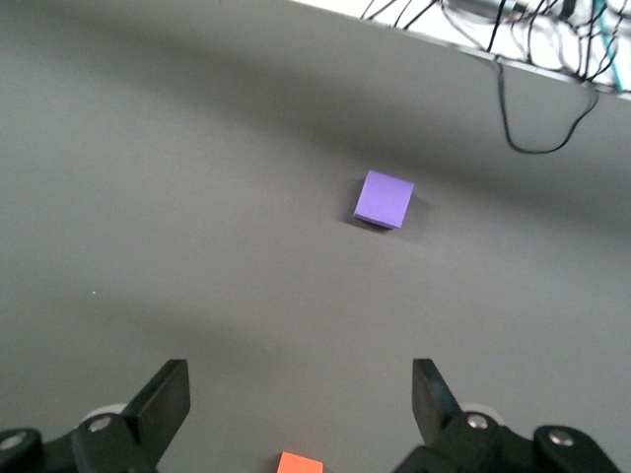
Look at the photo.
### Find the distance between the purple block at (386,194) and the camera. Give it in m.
From the lens, the purple block at (386,194) is about 0.493 meters away.

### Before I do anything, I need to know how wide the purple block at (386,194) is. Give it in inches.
The span of the purple block at (386,194) from edge to edge is 2.4 inches.

